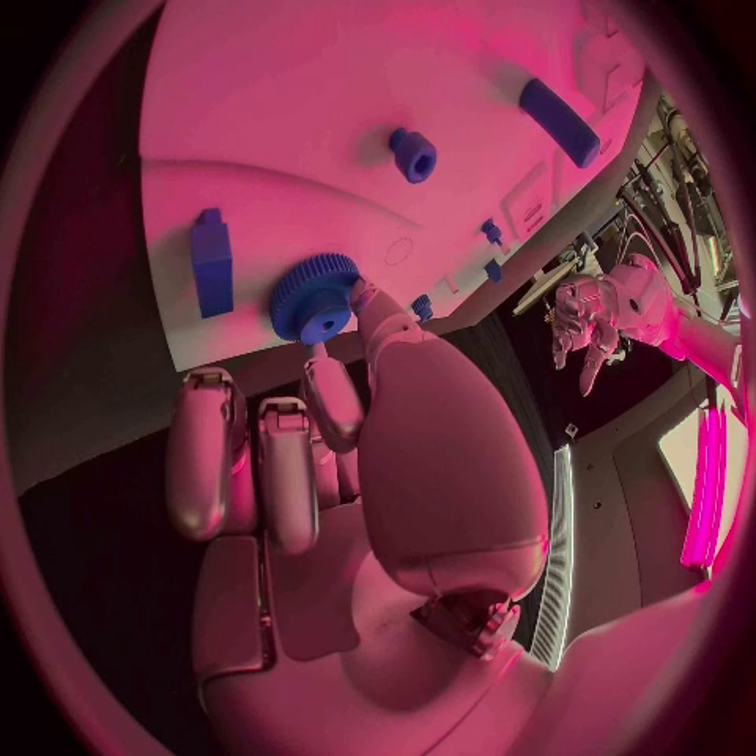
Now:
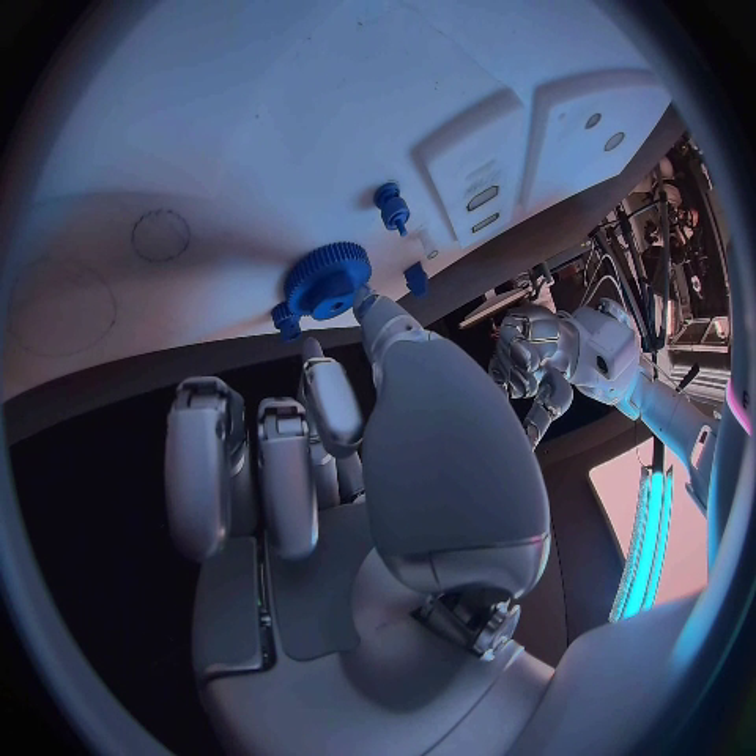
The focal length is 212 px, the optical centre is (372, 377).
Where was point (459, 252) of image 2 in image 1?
[519, 245]
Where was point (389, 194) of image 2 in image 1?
[490, 225]
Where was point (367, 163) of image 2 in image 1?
[483, 212]
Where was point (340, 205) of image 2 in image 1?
[468, 234]
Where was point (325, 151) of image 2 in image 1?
[471, 212]
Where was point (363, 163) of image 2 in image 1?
[481, 213]
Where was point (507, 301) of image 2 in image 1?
[559, 275]
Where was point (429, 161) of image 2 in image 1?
[509, 207]
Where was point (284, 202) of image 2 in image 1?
[449, 235]
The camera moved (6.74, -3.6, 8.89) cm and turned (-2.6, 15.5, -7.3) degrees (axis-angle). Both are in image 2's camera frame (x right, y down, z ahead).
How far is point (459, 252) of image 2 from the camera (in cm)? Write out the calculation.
Match in image 1: (519, 245)
Lens distortion: too large to triangulate
Depth ≈ 20.2 cm
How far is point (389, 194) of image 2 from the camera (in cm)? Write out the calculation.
Match in image 1: (490, 225)
Lens distortion: too large to triangulate
Depth ≈ 8.7 cm
